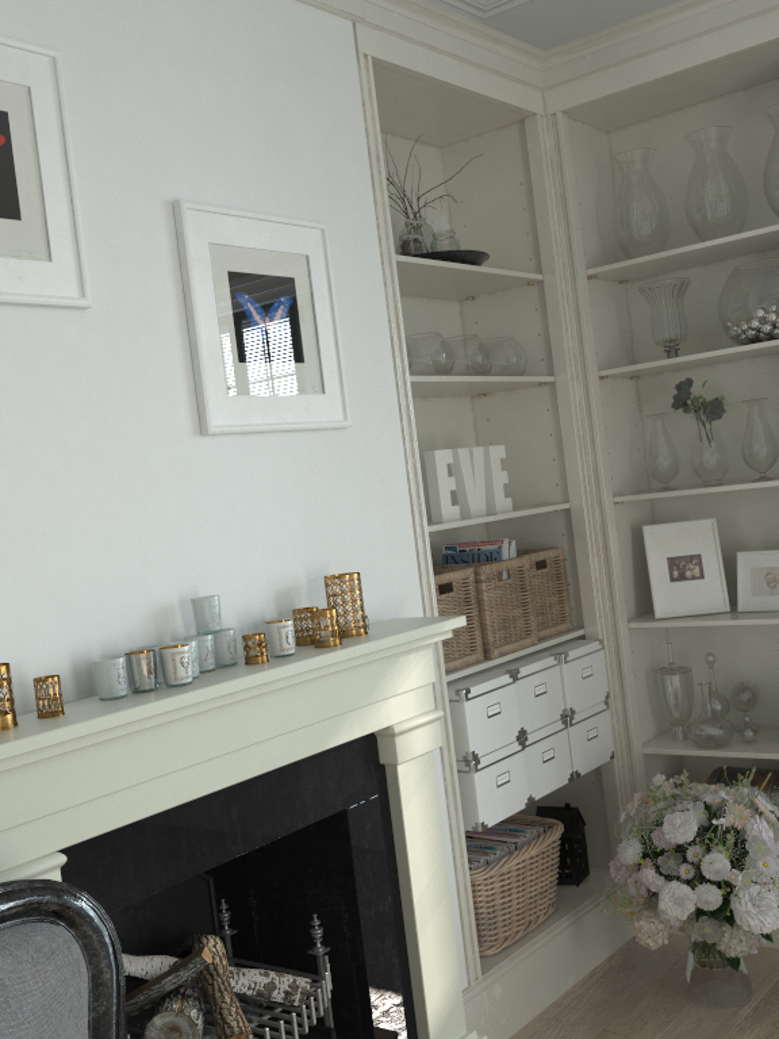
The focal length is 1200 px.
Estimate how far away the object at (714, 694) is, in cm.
394.4
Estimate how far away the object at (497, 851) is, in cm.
357.7
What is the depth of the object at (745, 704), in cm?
393.9
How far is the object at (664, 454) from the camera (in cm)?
393.0
